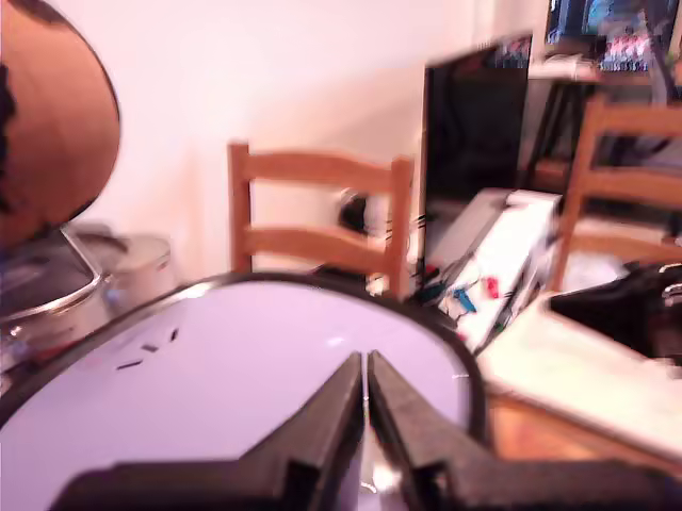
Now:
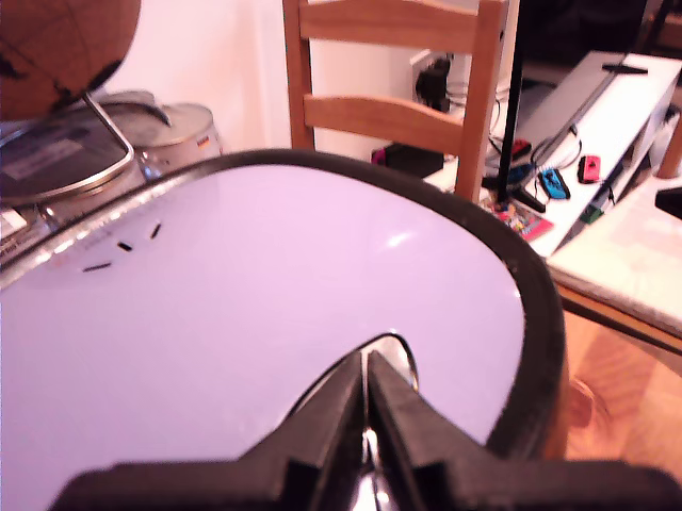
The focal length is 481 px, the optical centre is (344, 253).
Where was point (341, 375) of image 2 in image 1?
on the gripper
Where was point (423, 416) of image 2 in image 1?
on the gripper
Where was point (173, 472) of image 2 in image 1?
on the gripper
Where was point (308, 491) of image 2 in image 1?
on the gripper
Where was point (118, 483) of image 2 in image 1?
on the gripper
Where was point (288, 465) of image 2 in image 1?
on the gripper
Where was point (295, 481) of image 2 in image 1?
on the gripper
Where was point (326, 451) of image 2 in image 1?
on the gripper
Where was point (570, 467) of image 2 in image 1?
on the gripper
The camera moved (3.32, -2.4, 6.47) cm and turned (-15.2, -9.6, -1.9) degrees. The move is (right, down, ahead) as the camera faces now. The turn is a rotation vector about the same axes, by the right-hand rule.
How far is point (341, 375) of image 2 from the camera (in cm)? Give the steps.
Match in image 1: it moves with the camera, so can't triangulate
Depth by eye ≈ 11.4 cm
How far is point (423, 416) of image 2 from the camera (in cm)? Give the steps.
Match in image 1: it moves with the camera, so can't triangulate
Depth by eye ≈ 9.3 cm
